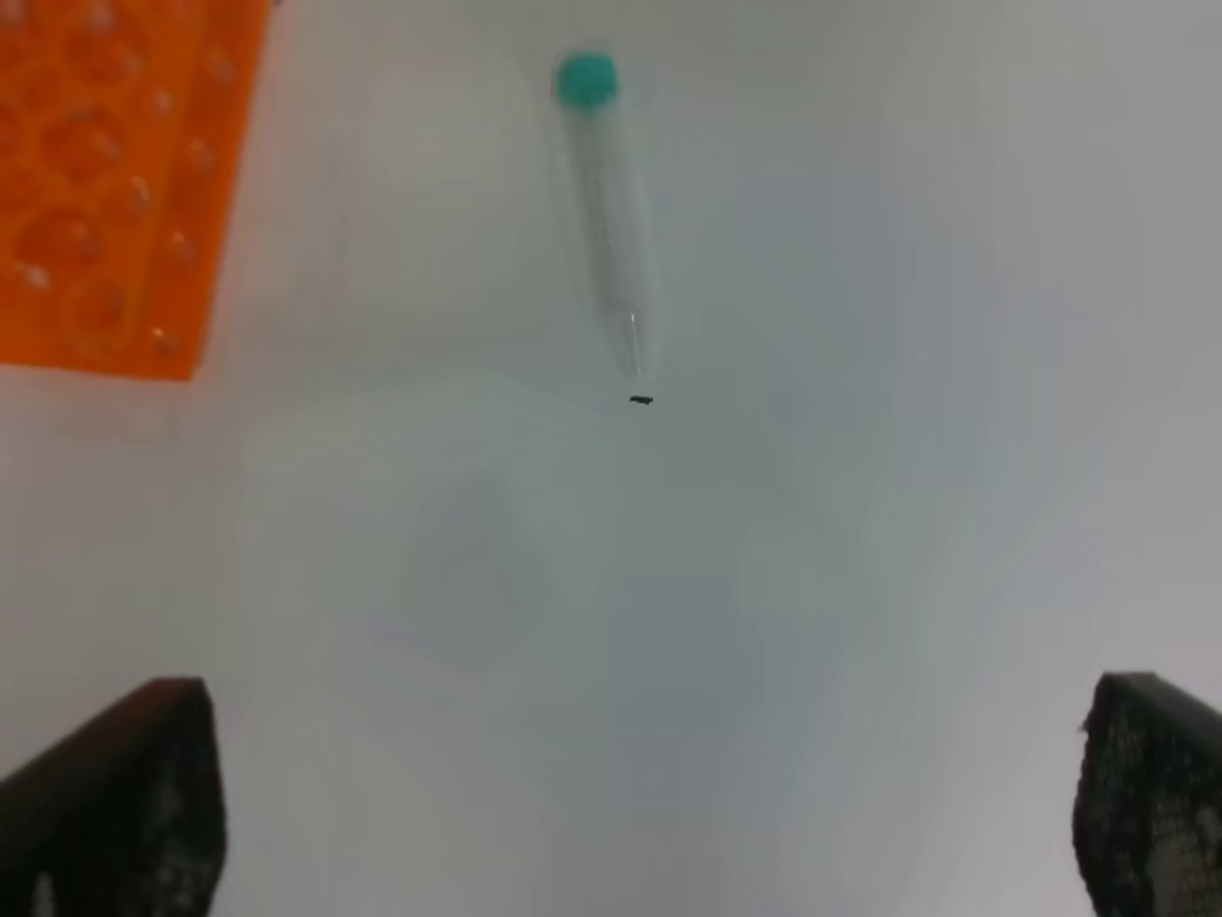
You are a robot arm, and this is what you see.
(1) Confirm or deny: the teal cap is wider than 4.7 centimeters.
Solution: nope
